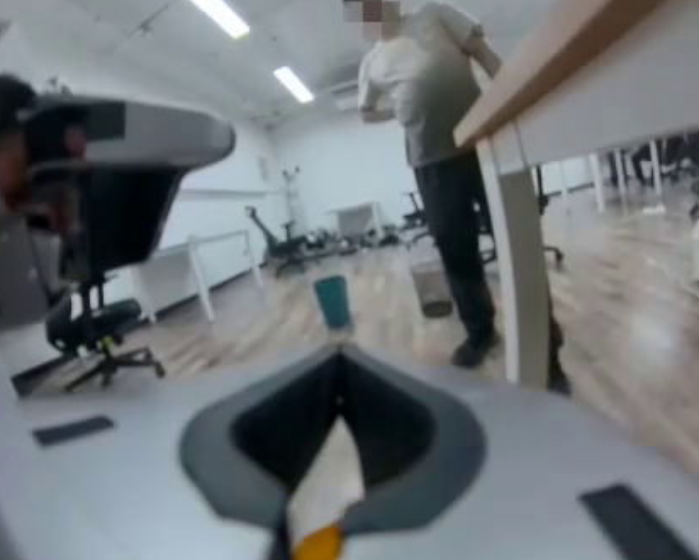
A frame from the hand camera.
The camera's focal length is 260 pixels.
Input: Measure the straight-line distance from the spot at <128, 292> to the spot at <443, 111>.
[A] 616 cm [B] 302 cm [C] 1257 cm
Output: B
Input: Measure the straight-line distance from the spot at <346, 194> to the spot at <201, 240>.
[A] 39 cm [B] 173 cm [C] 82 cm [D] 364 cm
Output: D
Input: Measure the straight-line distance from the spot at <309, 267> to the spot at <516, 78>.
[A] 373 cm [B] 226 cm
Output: A
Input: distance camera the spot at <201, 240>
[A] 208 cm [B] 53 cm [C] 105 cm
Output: A
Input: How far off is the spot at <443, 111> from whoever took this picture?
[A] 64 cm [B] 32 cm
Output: A
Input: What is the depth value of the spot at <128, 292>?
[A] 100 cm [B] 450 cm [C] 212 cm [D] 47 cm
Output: C
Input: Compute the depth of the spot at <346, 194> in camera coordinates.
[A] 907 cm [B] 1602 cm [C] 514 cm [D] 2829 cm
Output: C
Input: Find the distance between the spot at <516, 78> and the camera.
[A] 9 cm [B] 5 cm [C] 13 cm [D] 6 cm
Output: C
